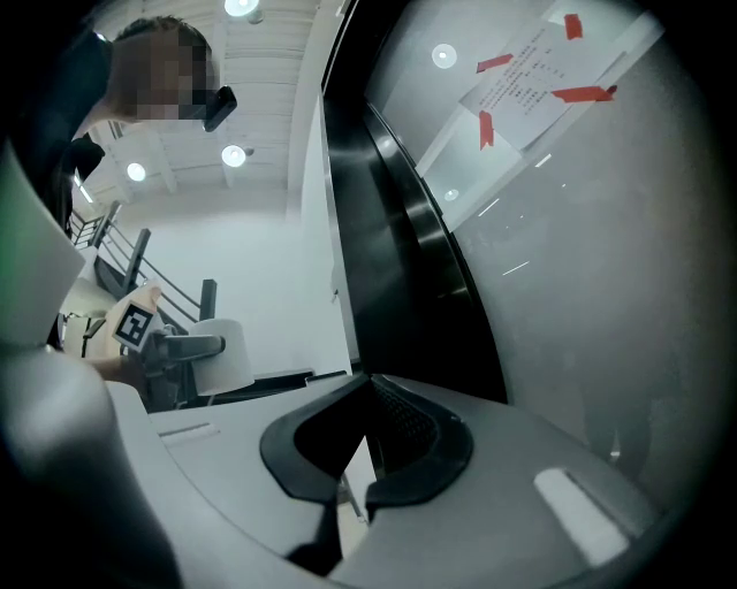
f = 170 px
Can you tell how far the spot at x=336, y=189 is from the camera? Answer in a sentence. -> The spot at x=336, y=189 appears at a camera distance of 1.4 ft.
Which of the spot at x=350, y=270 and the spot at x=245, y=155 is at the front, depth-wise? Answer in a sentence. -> Of the two, the spot at x=350, y=270 and the spot at x=245, y=155, the one nearest the camera is the spot at x=350, y=270.
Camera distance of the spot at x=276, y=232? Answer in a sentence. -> The spot at x=276, y=232 is at a depth of 12.6 ft.
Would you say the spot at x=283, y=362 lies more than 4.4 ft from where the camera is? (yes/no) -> yes
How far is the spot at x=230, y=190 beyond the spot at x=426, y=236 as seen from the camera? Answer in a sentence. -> How much farther the spot at x=230, y=190 is than the spot at x=426, y=236 from the camera: 11.1 ft.
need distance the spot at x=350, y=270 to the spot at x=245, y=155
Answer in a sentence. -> The distance from the spot at x=350, y=270 to the spot at x=245, y=155 is 15.3 ft.
